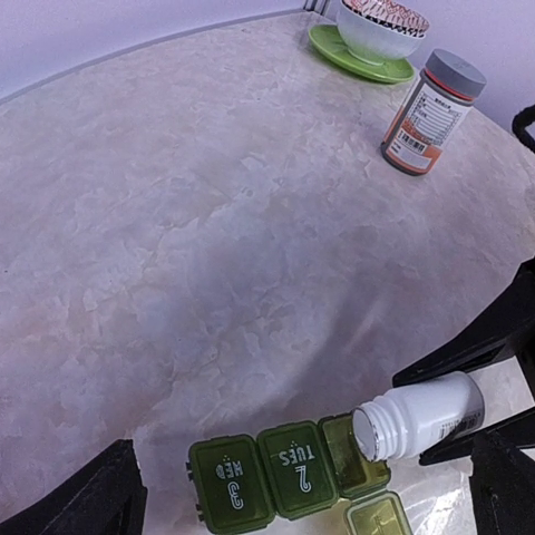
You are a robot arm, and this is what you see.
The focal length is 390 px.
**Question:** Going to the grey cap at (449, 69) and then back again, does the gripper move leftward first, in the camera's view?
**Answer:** no

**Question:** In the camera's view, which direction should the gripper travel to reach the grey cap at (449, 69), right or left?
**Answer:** right

